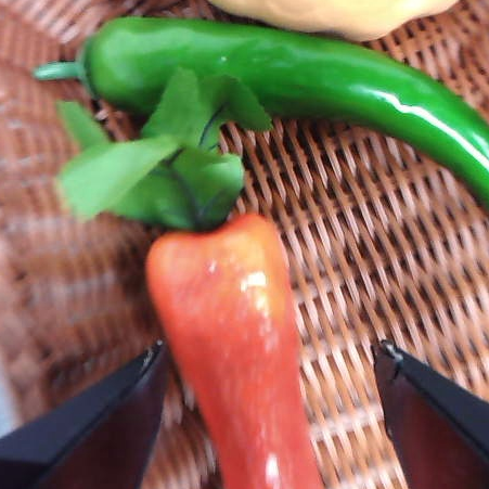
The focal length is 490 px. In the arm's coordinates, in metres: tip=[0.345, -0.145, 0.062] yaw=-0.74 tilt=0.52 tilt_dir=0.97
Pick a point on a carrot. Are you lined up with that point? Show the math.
Carrot: pixel (233, 357)
Where the gripper would land: (284, 352)
Error right in the picture ≈ -0.012 m
Error up in the picture ≈ 0.000 m
Picture right, in the arm's axes = (cos(yaw), sin(yaw)) = (cos(-0.74), sin(-0.74)) = (0.738, -0.674)
Picture up, in the arm's axes = (-sin(yaw), cos(yaw)) = (0.674, 0.738)
Move = error right * picture right + error up * picture up = -0.012 * (0.738, -0.674) + 0.000 * (0.674, 0.738) = (-0.009, 0.008) m
New position = tip + move = (0.345, -0.145) + (-0.009, 0.008) = (0.336, -0.137) m
Length of the move = sqrt((-0.009)^2 + 0.008^2) = 0.012 m
Lined up (within 0.02 m)? 0.012 < 0.02, so yes
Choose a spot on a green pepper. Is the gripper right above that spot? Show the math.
Green pepper: pixel (330, 84)
Where the gripper would land: (284, 352)
Error right in the picture ≈ 0.018 m
Error up in the picture ≈ 0.086 m
Picture right, in the arm's axes = (cos(yaw), sin(yaw)) = (cos(-0.74), sin(-0.74)) = (0.738, -0.674)
Picture up, in the arm's axes = (-sin(yaw), cos(yaw)) = (0.674, 0.738)
Move = error right * picture right + error up * picture up = 0.018 * (0.738, -0.674) + 0.086 * (0.674, 0.738) = (0.071, 0.051) m
New position = tip + move = (0.345, -0.145) + (0.071, 0.051) = (0.416, -0.094) m
Length of the move = sqrt(0.071^2 + 0.051^2) = 0.087 m
Lined up (within 0.02 m)? 0.087 >= 0.02, so no
